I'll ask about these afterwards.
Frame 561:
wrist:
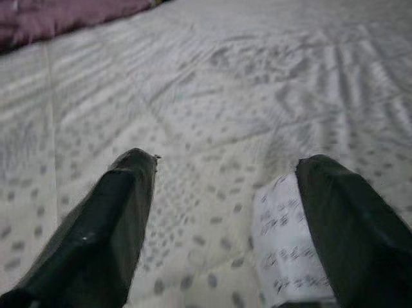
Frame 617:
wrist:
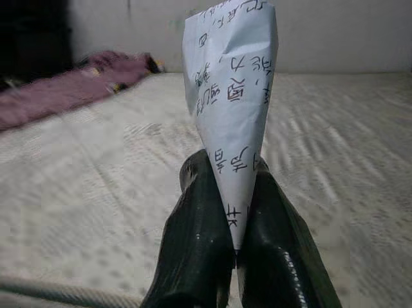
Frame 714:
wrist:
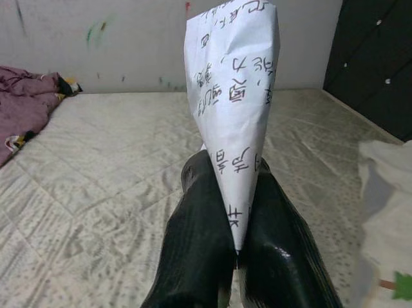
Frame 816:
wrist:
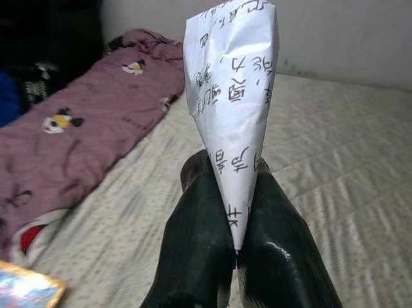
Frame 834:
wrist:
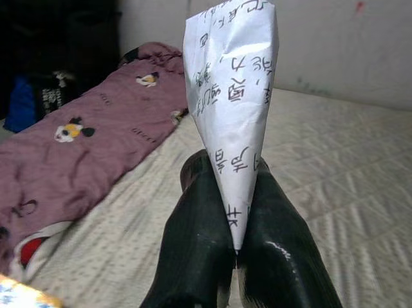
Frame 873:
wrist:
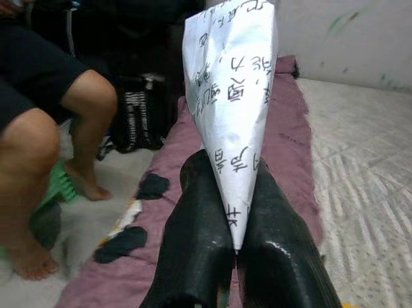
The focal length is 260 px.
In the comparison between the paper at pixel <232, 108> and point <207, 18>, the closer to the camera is the paper at pixel <232, 108>.
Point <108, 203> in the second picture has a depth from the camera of 33.2 cm.
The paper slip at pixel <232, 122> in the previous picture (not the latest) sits 6.4 cm from the camera.
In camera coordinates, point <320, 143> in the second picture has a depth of 50.0 cm.
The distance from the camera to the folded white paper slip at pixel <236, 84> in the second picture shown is 6.7 cm.
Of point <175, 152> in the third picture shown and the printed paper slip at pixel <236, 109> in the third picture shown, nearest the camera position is the printed paper slip at pixel <236, 109> in the third picture shown.
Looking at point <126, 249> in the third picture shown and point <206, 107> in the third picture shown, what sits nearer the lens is point <206, 107> in the third picture shown.
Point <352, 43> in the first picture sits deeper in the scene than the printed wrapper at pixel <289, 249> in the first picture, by 35.8 cm.
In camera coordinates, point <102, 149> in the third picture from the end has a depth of 70.0 cm.
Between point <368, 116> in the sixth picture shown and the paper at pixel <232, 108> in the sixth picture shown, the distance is 113.2 cm.
